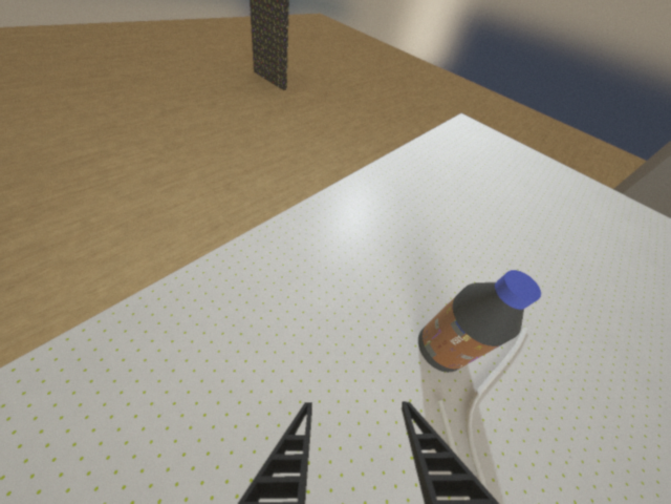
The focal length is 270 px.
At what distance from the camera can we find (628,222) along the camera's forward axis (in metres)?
0.582

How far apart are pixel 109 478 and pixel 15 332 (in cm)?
136.5

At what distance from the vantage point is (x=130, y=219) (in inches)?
58.21

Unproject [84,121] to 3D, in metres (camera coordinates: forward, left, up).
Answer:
(1.934, 1.772, 0.921)

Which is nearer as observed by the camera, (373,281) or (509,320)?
(509,320)

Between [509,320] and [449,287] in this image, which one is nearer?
[509,320]

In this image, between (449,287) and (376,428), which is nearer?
(376,428)

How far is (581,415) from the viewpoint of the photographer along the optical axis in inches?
12.22

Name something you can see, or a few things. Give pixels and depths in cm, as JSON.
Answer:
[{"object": "bottle", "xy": [477, 320], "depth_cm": 24.0}]

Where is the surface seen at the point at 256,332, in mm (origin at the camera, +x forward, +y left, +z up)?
(308, 89, -90)

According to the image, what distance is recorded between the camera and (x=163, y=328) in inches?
11.57

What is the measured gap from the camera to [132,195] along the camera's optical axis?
1.586 m

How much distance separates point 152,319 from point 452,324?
1.028ft

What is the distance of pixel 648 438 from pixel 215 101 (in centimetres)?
295.3

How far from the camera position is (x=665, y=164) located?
4.145 ft

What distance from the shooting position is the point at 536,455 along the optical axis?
0.278 metres

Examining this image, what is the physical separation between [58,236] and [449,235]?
1.788 m

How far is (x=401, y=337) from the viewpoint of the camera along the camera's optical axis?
33.3cm
